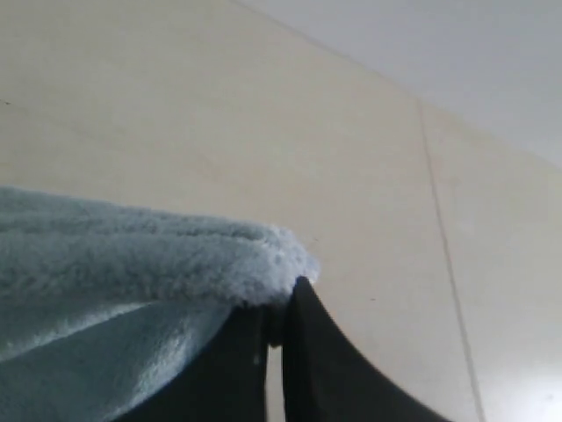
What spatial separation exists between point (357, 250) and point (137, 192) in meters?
0.22

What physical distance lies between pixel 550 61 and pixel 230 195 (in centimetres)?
46.7

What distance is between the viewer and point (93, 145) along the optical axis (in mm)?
351

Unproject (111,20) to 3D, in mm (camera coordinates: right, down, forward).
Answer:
(-161, -166, 419)

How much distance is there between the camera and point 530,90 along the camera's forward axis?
0.61 m

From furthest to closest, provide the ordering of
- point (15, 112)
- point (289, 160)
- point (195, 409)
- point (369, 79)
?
1. point (369, 79)
2. point (289, 160)
3. point (15, 112)
4. point (195, 409)

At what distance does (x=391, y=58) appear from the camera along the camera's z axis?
58.3 centimetres

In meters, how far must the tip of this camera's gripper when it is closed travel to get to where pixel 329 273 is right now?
0.30

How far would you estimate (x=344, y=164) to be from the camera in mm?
491

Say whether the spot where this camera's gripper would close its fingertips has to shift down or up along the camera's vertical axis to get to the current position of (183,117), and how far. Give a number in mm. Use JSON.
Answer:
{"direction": "up", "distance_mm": 104}

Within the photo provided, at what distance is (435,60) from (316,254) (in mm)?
337

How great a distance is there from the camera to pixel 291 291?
105 mm

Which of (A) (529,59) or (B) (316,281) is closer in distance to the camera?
(B) (316,281)

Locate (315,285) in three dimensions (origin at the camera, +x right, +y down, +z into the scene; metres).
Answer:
(0.033, 0.084, 0.394)

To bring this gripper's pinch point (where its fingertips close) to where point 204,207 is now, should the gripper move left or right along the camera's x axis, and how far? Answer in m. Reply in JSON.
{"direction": "left", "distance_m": 0.065}

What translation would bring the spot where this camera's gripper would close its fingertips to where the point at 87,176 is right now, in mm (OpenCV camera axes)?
(-148, -45, 216)

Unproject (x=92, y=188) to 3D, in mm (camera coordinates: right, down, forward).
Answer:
(-143, -4, 333)

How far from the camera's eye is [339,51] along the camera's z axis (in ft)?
1.90

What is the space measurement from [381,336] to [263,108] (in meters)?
0.26

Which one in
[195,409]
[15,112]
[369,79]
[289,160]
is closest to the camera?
[195,409]

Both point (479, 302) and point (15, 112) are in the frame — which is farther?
point (479, 302)

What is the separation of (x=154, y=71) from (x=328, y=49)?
0.847 feet

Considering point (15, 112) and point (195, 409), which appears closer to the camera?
point (195, 409)

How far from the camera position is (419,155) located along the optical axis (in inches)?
22.44

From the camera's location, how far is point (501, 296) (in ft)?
1.69

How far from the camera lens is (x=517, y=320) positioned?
1.666ft

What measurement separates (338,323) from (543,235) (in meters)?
0.40
